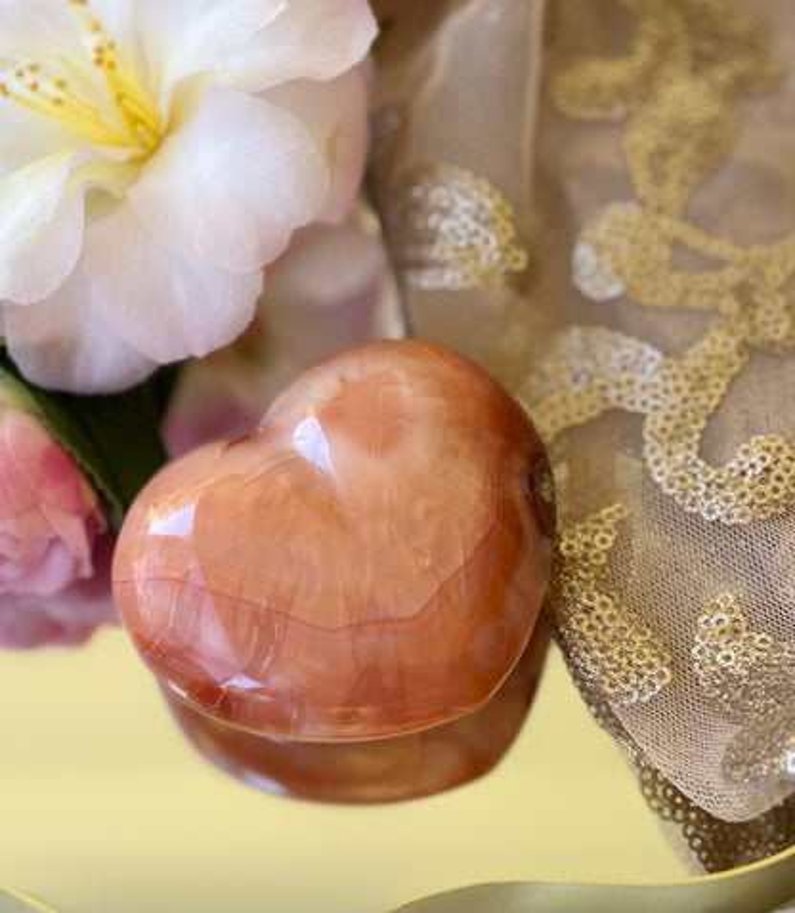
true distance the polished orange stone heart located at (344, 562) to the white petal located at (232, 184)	6 cm
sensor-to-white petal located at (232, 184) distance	29 cm
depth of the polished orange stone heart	27 cm
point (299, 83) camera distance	30 cm
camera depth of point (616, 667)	29 cm
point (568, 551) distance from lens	30 cm
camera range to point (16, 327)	30 cm
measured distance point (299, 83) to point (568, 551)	8 cm
